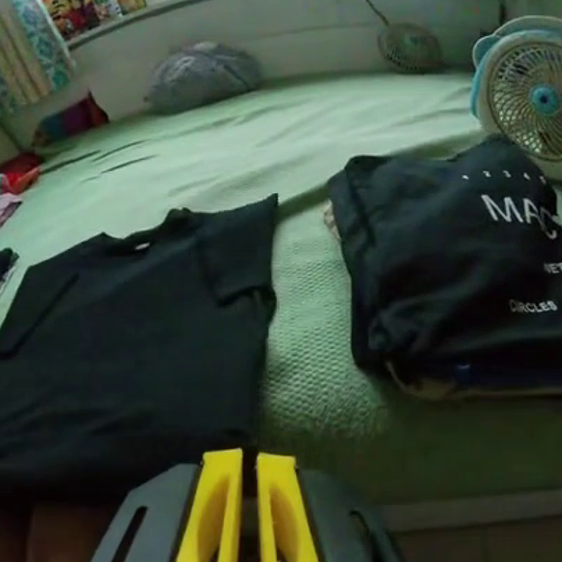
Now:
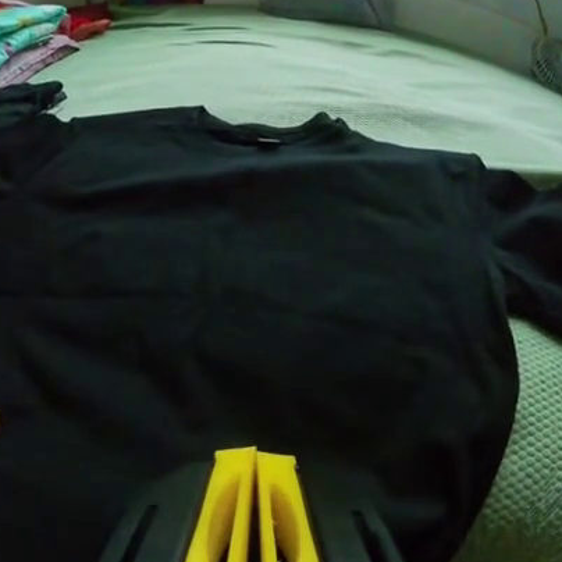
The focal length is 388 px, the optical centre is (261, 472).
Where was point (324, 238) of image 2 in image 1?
[170, 303]
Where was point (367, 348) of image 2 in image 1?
[188, 358]
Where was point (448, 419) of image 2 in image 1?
[234, 379]
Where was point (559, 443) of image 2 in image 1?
[328, 364]
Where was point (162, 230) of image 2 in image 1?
[86, 331]
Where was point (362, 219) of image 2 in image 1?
[193, 280]
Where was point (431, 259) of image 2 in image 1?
[234, 287]
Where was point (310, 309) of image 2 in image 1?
[159, 349]
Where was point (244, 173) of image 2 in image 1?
[127, 278]
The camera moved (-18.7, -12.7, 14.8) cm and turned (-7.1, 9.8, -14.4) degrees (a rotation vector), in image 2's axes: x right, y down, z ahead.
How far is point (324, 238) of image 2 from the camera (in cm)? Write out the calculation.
Same point in image 1: (170, 303)
Lens distortion: too large to triangulate
Estimated depth ~ 28.7 cm
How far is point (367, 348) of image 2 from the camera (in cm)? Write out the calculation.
Same point in image 1: (188, 358)
Lens distortion: too large to triangulate
Estimated depth ~ 25.2 cm
